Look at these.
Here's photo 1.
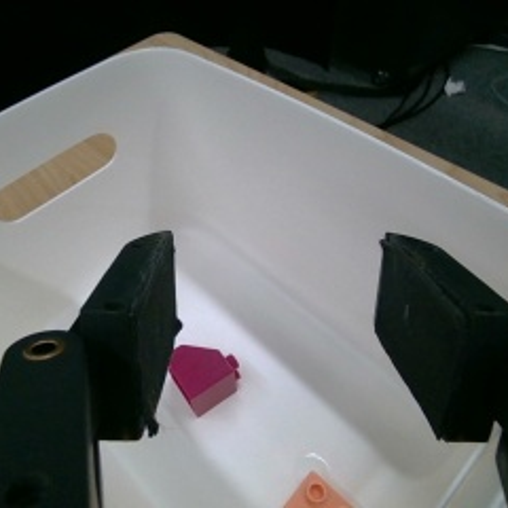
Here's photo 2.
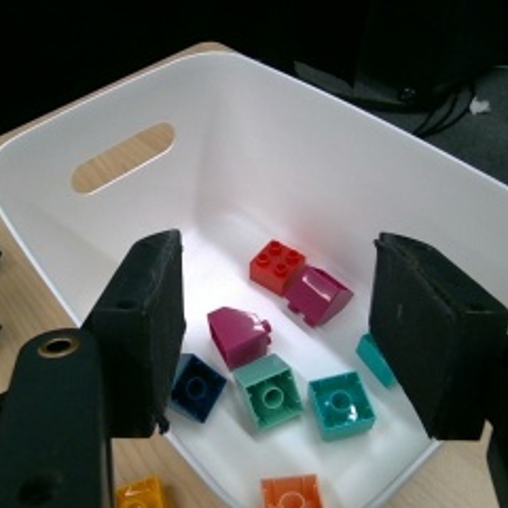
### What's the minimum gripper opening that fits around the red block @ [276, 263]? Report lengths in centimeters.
3.3

